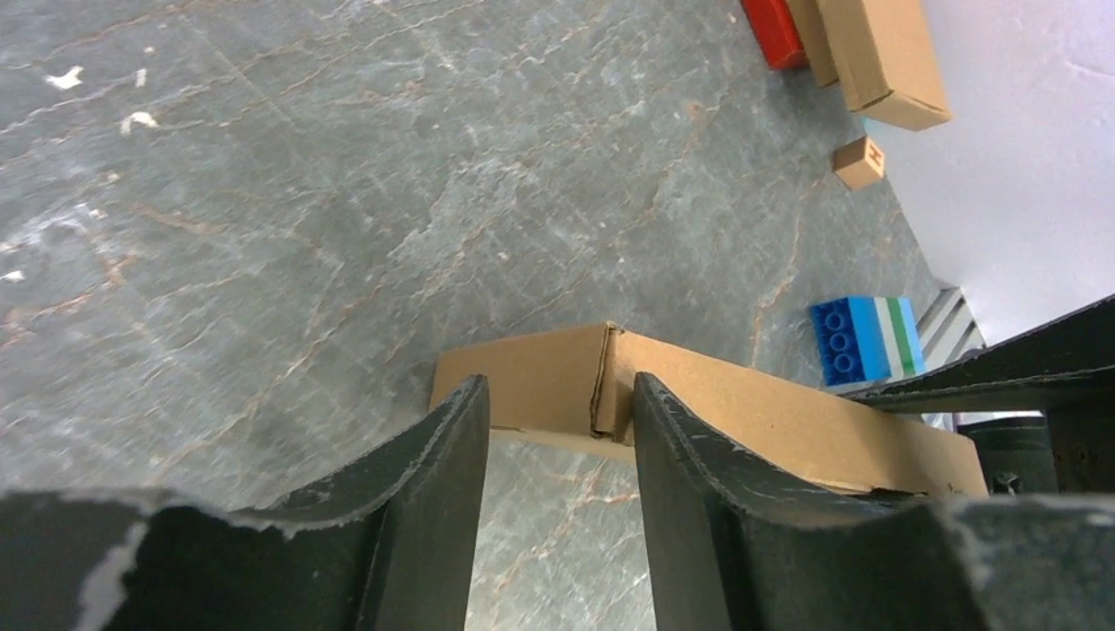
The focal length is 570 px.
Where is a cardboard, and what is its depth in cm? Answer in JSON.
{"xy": [857, 158], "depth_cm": 50.2}
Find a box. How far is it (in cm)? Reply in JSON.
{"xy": [857, 450], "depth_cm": 19.8}
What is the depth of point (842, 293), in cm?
47.7
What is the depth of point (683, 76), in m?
0.417
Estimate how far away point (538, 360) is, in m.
0.178
